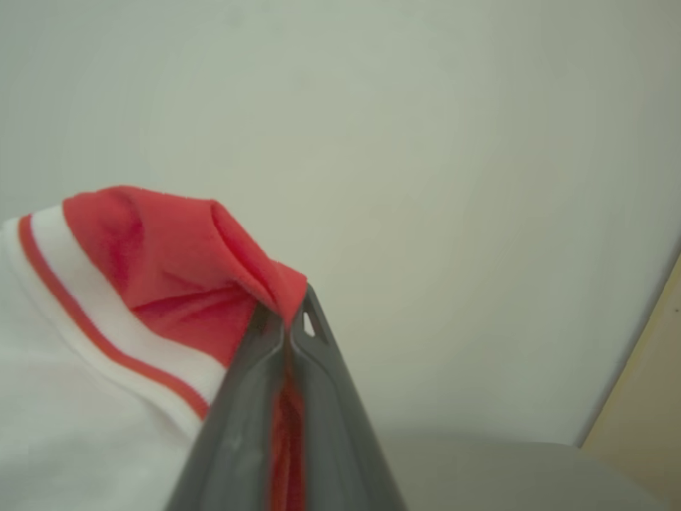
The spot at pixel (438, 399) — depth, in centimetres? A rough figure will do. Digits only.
78
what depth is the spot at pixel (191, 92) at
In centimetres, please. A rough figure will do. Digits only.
51
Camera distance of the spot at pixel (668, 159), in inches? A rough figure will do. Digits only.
28
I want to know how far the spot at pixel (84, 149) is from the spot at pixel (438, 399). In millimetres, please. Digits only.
837
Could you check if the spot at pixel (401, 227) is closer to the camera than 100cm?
Yes.
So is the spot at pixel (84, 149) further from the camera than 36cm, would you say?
Yes.
